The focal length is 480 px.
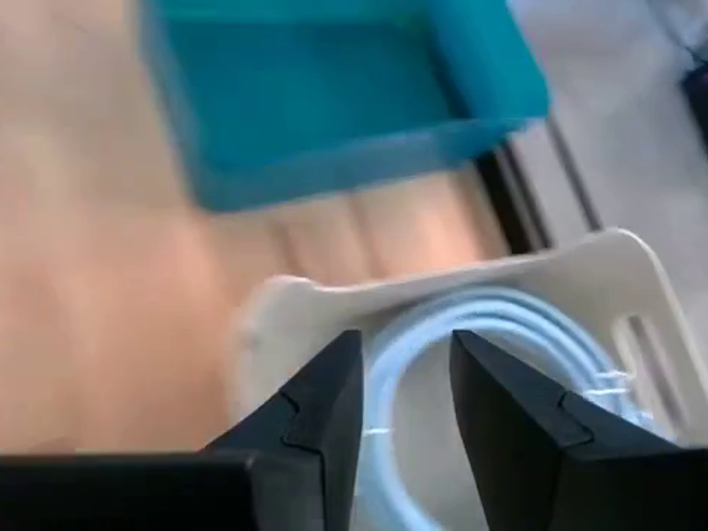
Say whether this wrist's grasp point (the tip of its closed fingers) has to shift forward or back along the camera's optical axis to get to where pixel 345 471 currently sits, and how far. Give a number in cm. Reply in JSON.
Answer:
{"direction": "back", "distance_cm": 2.7}

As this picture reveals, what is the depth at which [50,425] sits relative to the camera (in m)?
0.171

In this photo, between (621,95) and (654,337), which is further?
(621,95)

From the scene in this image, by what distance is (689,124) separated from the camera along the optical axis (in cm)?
221.3

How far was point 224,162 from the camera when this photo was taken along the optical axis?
0.165 metres

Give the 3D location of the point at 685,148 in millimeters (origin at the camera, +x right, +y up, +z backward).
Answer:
(1509, 535, -2117)

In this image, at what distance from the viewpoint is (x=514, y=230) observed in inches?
11.07

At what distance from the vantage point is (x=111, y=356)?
7.31 inches

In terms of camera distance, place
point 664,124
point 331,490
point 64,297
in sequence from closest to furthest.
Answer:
point 331,490, point 64,297, point 664,124

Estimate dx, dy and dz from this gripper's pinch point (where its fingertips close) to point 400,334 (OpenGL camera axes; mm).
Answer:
(7, -11, -98)

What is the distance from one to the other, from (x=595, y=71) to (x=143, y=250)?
2296 mm

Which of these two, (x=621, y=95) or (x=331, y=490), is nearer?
(x=331, y=490)

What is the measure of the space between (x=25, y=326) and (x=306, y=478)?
172mm

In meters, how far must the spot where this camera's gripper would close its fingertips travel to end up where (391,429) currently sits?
0.121

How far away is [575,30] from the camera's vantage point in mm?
2071

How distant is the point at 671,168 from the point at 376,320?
2290 mm

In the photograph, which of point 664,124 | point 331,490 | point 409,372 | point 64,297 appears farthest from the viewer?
point 664,124

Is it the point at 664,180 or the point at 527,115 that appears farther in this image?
the point at 664,180

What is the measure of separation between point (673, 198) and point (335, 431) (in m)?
2.317

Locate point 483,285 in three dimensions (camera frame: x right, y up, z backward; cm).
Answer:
(6.1, -0.9, -22.3)

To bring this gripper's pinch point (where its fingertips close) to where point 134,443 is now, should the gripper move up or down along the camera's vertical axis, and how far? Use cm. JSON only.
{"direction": "down", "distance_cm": 4.8}

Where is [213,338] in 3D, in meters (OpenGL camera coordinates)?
(-0.059, -0.031, -0.203)

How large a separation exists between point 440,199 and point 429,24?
4.54 inches

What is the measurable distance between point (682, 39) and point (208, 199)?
3.165 m

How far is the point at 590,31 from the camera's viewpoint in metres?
2.117

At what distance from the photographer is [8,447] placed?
16.4 centimetres

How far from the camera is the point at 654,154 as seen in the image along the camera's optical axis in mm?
1992
